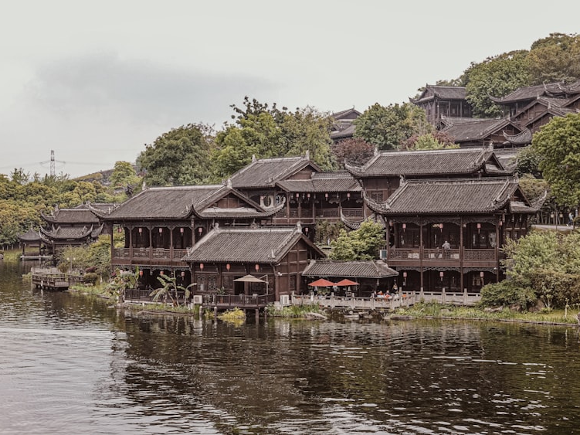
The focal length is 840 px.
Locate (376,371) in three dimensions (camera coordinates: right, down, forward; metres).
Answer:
(3.76, 6.68, 36.30)

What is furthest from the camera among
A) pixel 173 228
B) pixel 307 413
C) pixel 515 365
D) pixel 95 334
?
pixel 173 228

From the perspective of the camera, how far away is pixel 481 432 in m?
26.9

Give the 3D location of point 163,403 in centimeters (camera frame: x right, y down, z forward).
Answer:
(-474, 697, 3146)

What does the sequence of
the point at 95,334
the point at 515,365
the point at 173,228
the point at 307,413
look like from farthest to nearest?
1. the point at 173,228
2. the point at 95,334
3. the point at 515,365
4. the point at 307,413

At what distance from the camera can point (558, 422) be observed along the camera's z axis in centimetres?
2789

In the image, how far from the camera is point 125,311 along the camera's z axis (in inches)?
2290

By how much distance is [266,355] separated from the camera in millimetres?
40163

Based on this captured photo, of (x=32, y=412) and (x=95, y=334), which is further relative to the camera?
(x=95, y=334)

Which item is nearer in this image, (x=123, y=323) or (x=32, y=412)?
(x=32, y=412)

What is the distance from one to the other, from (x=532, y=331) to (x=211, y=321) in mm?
19171

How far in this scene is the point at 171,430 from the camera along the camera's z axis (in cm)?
2782

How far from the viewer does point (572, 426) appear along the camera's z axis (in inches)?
1074

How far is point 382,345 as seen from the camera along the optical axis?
42058mm

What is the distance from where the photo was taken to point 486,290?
167ft

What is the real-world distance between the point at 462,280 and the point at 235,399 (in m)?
25.5

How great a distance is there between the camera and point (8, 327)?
51.2 meters

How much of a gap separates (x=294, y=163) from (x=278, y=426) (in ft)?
155

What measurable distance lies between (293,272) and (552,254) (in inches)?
645

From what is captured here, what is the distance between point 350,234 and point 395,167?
9.36 metres

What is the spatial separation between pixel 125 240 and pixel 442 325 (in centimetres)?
2829

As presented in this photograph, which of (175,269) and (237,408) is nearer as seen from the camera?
(237,408)

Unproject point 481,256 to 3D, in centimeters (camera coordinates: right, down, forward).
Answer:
(1218, 246, 5292)
